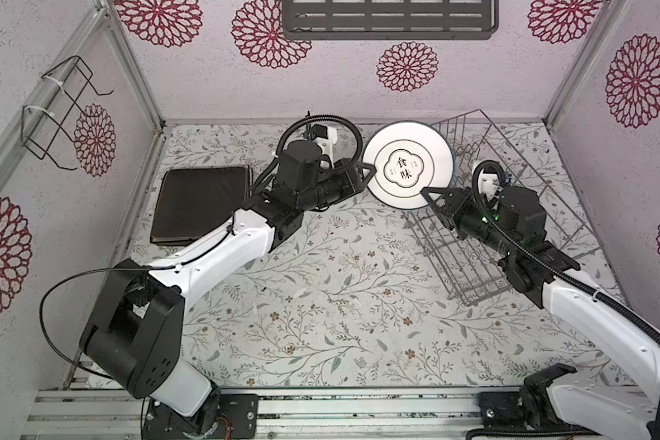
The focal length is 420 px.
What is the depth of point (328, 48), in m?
1.10
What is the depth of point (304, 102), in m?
1.23
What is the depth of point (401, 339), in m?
0.85
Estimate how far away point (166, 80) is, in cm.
115.6
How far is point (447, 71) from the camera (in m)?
1.16
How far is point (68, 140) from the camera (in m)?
0.80
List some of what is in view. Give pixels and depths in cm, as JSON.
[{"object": "aluminium mounting rail", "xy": [317, 417], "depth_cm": 77.2}]
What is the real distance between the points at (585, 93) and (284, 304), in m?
0.96
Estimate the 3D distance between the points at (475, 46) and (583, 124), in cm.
37.6
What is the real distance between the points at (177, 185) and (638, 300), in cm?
111.3
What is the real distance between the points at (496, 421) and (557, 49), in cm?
89.5
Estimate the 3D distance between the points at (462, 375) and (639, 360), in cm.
40.7
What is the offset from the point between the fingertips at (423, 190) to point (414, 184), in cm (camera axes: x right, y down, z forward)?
-1.8, -1.2, 0.4
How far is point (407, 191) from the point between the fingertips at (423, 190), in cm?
3.0
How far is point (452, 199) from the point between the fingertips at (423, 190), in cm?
7.3
